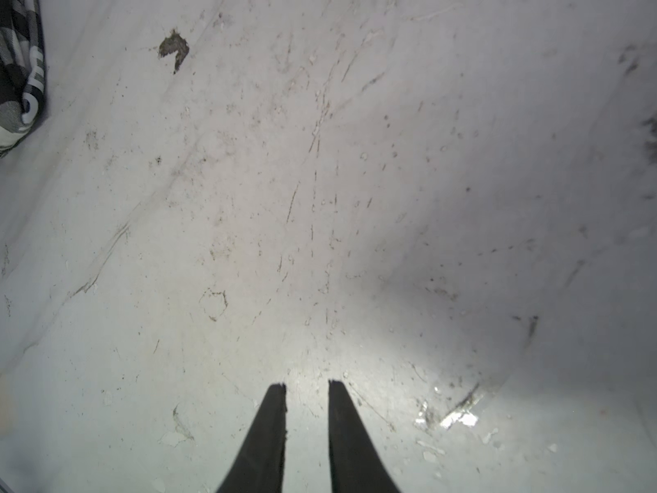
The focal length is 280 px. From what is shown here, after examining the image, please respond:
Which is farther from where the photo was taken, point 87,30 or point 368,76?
point 87,30

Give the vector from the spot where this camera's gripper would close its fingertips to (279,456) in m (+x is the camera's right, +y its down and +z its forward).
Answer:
(-0.003, 0.001, -0.026)

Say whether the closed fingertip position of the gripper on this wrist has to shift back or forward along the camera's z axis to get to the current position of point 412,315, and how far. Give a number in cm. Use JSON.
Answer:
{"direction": "forward", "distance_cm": 3.6}

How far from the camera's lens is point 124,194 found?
0.699 ft

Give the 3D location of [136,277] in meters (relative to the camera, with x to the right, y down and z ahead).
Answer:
(-0.157, 0.023, 0.212)

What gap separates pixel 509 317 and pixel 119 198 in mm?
273

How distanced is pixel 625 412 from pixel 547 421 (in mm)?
23

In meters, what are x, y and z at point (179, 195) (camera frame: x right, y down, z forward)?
(-0.107, -0.034, 0.188)

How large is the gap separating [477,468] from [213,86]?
0.769ft

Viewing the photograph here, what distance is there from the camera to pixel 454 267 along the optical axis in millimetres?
124

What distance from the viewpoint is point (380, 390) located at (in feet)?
0.456

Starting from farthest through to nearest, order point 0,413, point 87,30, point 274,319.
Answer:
point 0,413, point 87,30, point 274,319

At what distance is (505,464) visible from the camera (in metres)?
0.121

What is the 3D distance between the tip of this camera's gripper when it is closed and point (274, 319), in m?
0.071

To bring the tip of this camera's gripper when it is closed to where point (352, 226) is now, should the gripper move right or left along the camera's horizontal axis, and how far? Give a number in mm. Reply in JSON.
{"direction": "right", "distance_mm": 21}

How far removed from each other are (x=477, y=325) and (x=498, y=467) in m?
0.054

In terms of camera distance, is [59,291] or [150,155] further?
[59,291]

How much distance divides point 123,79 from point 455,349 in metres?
0.289

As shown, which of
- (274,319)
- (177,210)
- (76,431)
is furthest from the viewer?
(76,431)

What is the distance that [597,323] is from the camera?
108 mm

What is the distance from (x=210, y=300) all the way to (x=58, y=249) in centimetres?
21.9

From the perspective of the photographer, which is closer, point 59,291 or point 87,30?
point 87,30

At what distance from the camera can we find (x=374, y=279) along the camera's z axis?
0.137m

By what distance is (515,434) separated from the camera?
119 mm

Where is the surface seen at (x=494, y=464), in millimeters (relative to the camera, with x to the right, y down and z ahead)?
(67, 84, 123)

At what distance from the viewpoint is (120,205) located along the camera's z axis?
8.49 inches

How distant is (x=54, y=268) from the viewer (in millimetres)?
266
